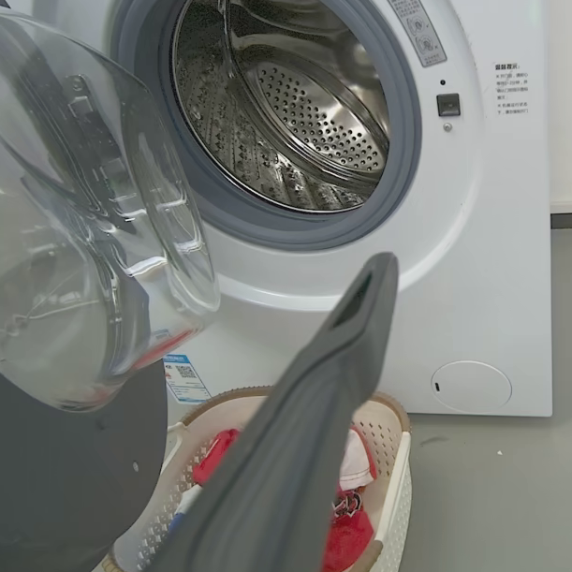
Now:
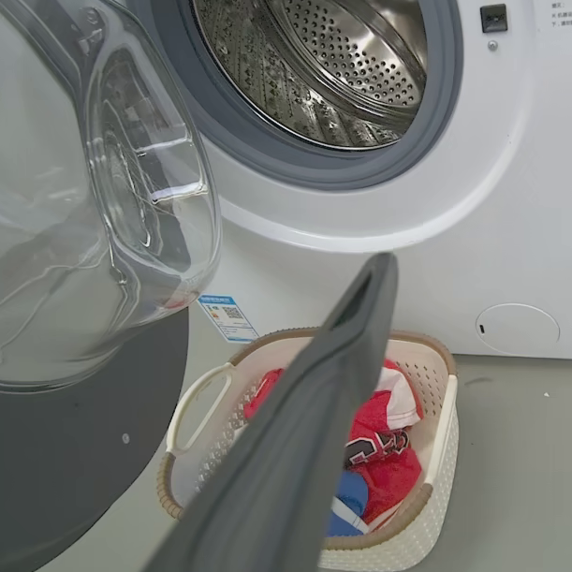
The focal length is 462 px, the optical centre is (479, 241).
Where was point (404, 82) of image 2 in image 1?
[370, 149]
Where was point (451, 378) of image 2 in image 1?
[405, 435]
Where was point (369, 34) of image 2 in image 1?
[337, 104]
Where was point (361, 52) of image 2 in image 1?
[330, 121]
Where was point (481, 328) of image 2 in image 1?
[436, 386]
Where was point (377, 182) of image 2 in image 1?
[340, 243]
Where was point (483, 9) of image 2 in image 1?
[439, 97]
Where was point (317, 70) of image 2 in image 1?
[286, 136]
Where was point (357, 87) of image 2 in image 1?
[324, 152]
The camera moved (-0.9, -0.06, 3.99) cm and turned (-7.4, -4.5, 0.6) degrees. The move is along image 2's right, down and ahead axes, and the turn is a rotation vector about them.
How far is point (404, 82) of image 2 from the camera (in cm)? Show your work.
Match in image 1: (370, 149)
Lens distortion: small
With the camera's turn undone = (370, 149) rotated by (7.4, 4.5, -0.6) degrees = (403, 88)
Disparity in y = 88 − 82 = 6 px, too small to triangulate
Estimated depth ≈ 83.4 cm
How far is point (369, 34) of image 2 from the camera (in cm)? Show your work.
Match in image 1: (337, 104)
Lens distortion: small
With the camera's turn undone = (337, 104) rotated by (7.4, 4.5, -0.6) degrees = (368, 41)
Disparity in y = 41 − 34 = 7 px, too small to triangulate
Estimated depth ≈ 79.2 cm
